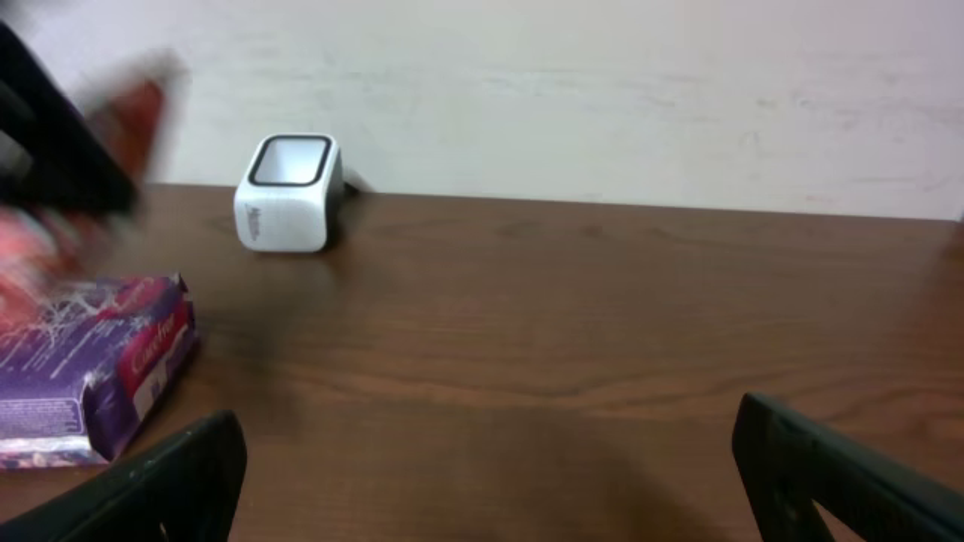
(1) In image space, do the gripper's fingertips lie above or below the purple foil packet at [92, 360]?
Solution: Below
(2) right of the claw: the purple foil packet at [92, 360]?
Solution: No
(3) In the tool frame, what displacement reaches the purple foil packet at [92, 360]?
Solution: Left 21.5 centimetres / down 8.7 centimetres / forward 15.0 centimetres
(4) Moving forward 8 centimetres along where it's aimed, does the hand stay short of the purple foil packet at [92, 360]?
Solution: Yes
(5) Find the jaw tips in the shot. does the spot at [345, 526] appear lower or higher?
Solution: Lower
